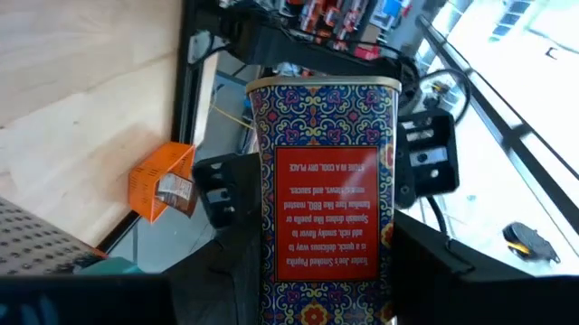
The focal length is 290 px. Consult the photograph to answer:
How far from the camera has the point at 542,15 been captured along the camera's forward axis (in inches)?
110.96

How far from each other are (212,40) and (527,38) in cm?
359.7

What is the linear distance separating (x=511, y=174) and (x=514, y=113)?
615mm

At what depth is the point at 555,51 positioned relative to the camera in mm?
2582

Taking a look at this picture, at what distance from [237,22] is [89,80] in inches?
9.05

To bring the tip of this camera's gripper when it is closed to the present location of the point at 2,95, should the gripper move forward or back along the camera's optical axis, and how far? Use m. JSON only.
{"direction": "forward", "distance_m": 0.150}

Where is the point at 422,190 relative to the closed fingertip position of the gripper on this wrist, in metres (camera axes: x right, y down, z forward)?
(0.076, -0.001, 0.082)

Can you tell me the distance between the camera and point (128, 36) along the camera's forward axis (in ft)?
1.262

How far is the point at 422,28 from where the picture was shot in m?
4.105

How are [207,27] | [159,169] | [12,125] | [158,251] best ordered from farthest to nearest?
[158,251] > [159,169] > [207,27] > [12,125]

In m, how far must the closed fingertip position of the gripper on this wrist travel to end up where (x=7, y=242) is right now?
0.162

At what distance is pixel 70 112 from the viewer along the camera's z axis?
34.0 cm

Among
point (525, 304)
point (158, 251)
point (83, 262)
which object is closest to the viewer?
point (525, 304)

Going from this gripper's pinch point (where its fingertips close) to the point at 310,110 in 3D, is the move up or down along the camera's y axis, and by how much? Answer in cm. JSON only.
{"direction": "up", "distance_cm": 3.4}

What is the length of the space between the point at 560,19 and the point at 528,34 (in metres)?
0.272

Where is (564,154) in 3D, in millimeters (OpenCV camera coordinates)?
(2142, -75, 2266)

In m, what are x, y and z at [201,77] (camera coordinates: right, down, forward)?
(-0.191, -0.186, 0.620)

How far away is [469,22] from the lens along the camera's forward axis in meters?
3.623

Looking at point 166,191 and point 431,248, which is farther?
point 166,191

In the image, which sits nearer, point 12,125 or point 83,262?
point 83,262

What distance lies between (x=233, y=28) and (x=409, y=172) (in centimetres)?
39.6

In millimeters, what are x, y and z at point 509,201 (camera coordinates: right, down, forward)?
(1980, 340, 2623)

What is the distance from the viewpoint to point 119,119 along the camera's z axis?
1.440 ft

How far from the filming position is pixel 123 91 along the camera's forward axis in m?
0.420

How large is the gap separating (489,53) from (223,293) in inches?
164.62

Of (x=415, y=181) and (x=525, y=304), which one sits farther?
(x=415, y=181)

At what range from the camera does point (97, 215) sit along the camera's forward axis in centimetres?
48.3
